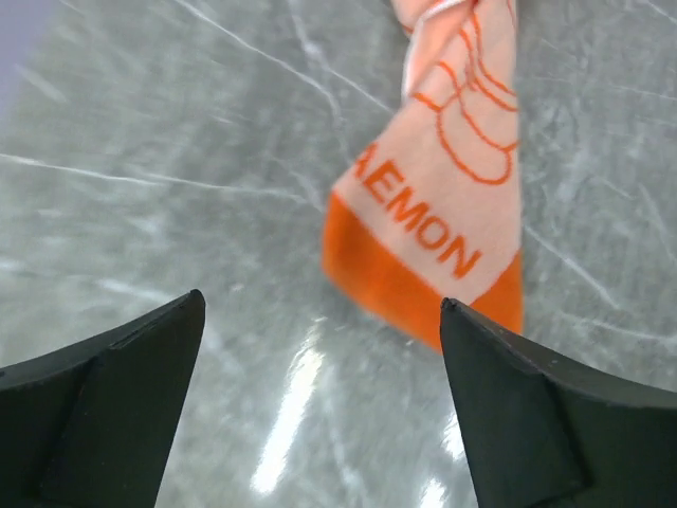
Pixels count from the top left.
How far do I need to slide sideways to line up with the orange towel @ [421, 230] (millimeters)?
Right by 69 millimeters

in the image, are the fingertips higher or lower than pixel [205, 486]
Higher

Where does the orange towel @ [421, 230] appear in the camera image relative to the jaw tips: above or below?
Above

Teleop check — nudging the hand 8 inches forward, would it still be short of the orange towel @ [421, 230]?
No

